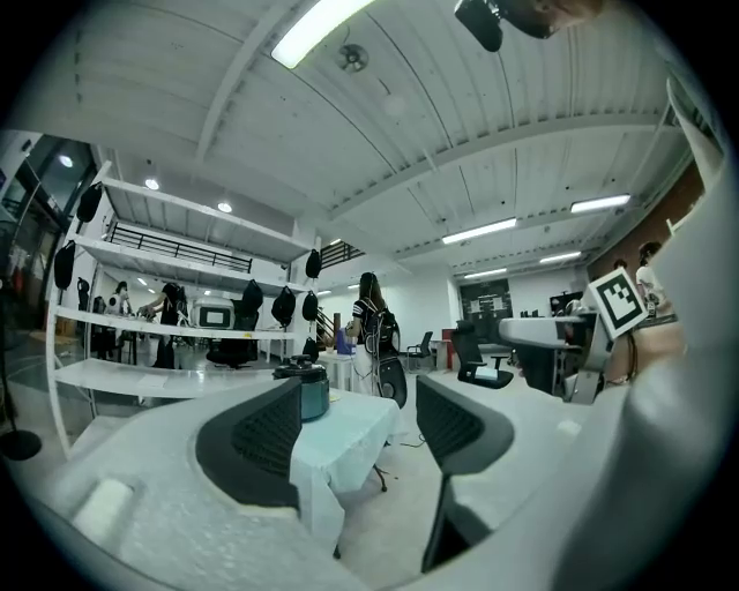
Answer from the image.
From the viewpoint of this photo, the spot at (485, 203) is 2.4 meters away.
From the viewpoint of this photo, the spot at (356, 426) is 0.6 meters away.
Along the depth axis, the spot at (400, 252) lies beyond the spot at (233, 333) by 3.2 meters.
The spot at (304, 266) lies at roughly 2.0 meters from the camera.
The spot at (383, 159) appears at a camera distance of 1.7 meters.
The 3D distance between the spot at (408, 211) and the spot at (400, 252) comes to 1.6 meters.
